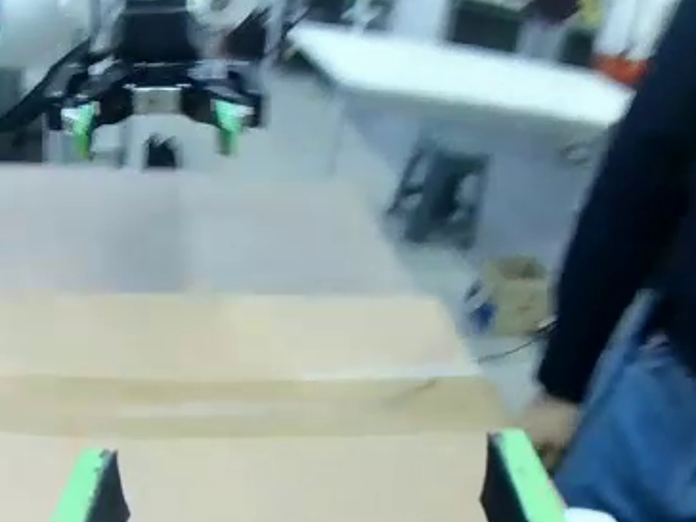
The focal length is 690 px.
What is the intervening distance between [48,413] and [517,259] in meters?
2.226

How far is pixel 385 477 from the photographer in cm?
37.8

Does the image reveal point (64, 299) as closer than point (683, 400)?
Yes

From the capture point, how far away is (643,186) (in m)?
0.557

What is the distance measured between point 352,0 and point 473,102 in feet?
12.130

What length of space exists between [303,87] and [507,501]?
4763mm

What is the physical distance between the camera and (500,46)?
6163 mm

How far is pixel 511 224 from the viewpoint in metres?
3.257

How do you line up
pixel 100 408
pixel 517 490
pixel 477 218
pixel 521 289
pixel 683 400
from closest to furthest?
1. pixel 517 490
2. pixel 100 408
3. pixel 683 400
4. pixel 521 289
5. pixel 477 218

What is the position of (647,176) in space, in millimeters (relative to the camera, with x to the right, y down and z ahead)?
(258, -71, 554)

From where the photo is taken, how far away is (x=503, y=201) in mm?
3492

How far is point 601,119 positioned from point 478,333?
0.894 meters

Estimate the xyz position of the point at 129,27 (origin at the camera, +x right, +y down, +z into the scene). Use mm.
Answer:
(-162, -177, 481)

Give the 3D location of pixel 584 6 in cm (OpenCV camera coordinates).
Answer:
(212.1, -221.7, 558.7)

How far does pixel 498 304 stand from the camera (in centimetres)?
230.3

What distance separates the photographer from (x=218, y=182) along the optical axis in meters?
0.927

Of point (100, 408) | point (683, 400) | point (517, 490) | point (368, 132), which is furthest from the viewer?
point (368, 132)

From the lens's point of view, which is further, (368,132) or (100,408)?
(368,132)

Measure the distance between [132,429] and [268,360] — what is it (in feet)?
0.362

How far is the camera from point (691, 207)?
546 millimetres

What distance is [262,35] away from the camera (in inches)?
205.78

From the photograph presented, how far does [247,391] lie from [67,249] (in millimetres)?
384

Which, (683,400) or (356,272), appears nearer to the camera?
(683,400)
